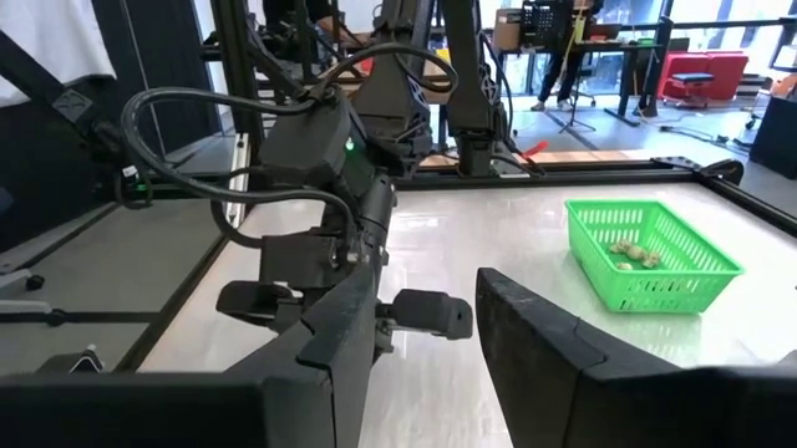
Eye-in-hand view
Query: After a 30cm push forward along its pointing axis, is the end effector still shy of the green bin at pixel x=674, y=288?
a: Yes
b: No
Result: b: No
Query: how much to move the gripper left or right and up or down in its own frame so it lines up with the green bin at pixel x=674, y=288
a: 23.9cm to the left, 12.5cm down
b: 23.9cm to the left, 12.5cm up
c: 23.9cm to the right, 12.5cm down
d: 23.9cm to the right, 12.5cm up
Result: c: 23.9cm to the right, 12.5cm down
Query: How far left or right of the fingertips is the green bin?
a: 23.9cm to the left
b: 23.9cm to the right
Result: b: 23.9cm to the right
